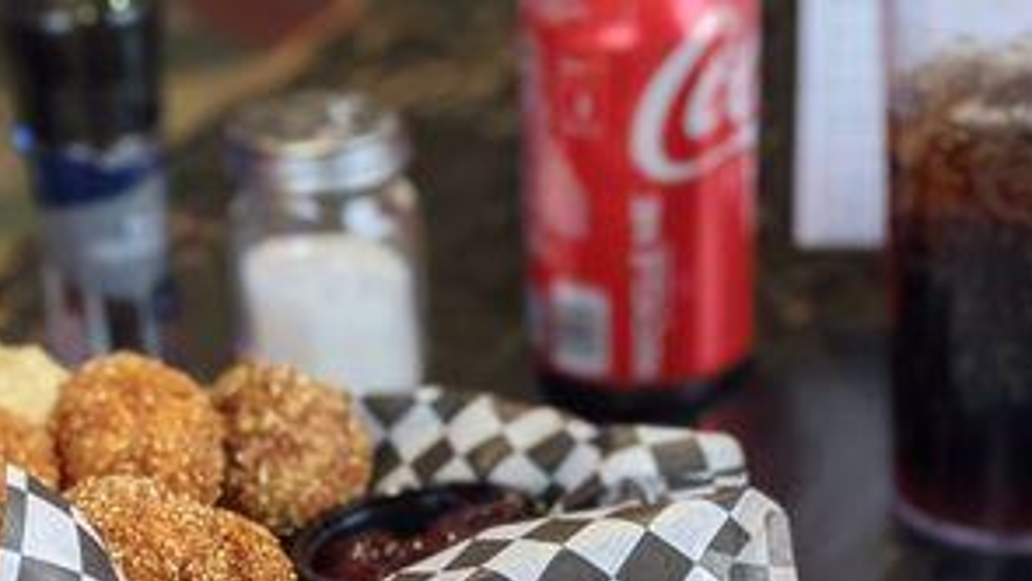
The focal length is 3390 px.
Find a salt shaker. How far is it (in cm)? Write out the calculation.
Location: (327, 239)
Endpoints: (299, 92), (355, 390)
Apparent size = sqrt((355 - 299)^2 + (390 - 92)^2) = 303 px
True size ≈ 7.6 cm
Depth = focal length * true size / apparent size = 3390 * 7.6 / 303 = 85.0 cm
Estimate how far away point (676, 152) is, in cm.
82.1
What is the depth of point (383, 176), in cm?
84.6
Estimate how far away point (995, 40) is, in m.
0.76
